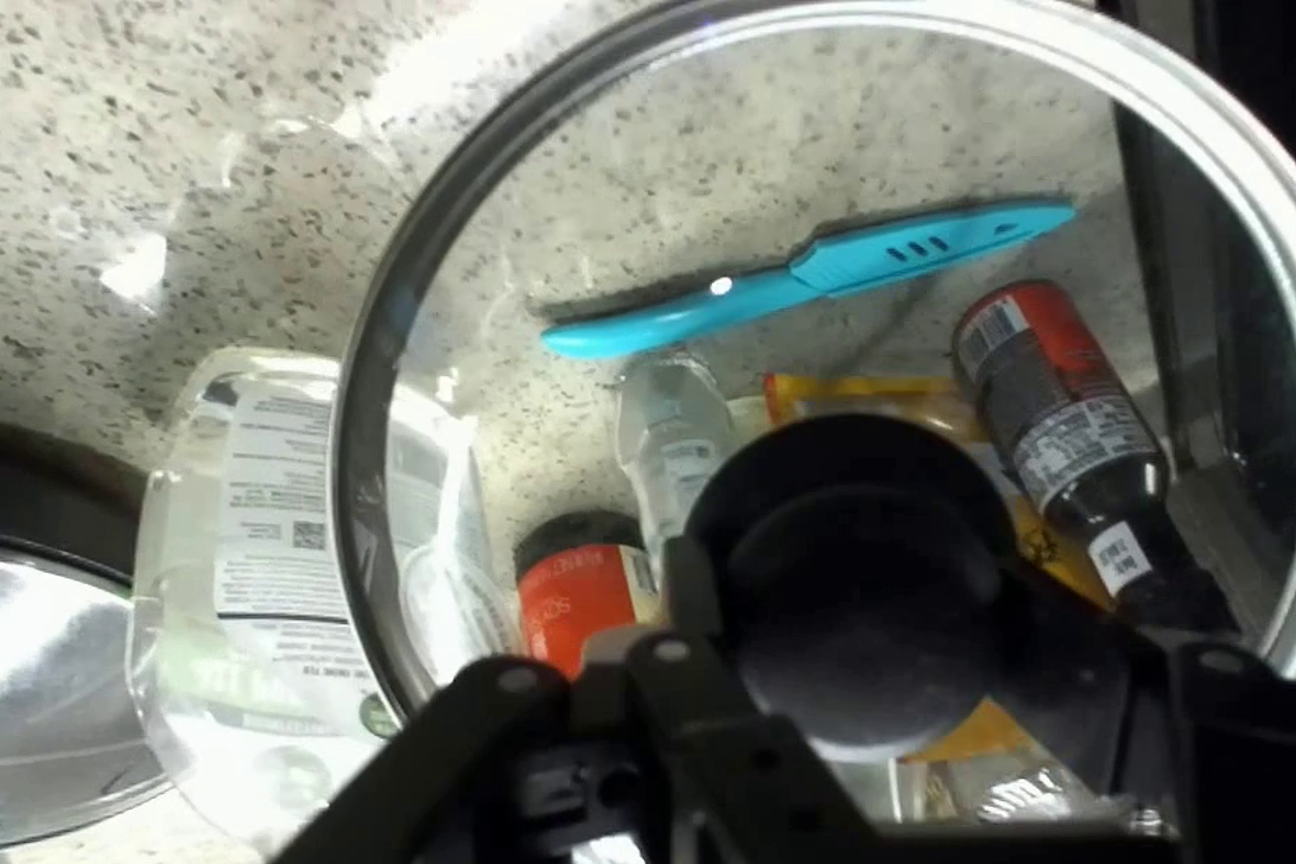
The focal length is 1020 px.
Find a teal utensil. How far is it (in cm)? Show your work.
Position in the image: (866, 259)
Edges: (546, 345), (1068, 202)
Apparent size = √((1068 − 546)² + (345 − 202)²) = 541 px
Physical size ≈ 19.7 cm
Depth = focal length × physical size ÷ apparent size = 1020 × 19.7 ÷ 541 = 37.1 cm
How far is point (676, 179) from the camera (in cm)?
33.0
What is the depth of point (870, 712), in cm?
15.3
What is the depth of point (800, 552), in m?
0.152
